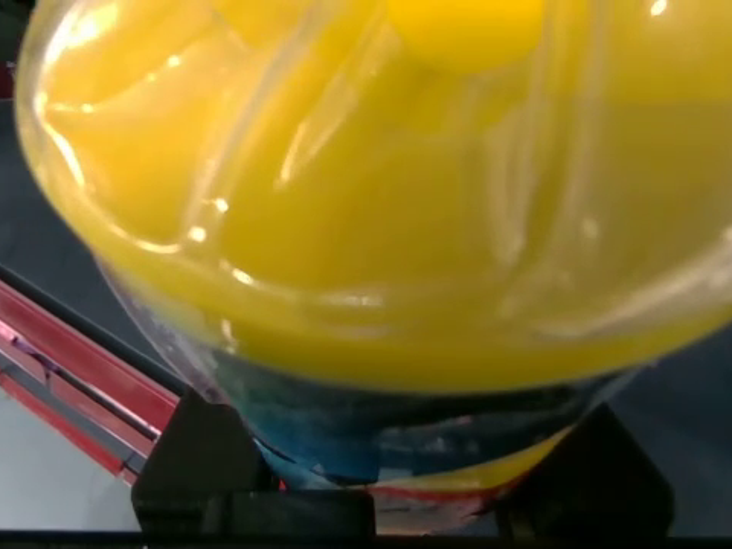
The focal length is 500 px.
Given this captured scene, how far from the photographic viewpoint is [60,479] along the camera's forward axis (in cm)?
114.8

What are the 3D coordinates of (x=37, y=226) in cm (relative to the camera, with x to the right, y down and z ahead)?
(-27.2, -4.0, 39.6)

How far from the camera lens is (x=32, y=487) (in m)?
1.141

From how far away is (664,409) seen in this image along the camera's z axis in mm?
317

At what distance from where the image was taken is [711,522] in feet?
0.910

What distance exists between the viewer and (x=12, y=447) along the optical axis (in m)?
1.190

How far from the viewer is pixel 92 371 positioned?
33.5cm

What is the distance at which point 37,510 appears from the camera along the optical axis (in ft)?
3.657

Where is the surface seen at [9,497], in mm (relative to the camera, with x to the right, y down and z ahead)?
(-844, 530, 1130)

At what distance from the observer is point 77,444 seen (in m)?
1.139

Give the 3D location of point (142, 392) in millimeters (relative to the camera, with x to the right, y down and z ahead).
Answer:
(-145, 77, 316)

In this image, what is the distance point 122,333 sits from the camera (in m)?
0.334

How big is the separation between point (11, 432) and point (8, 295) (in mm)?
1129
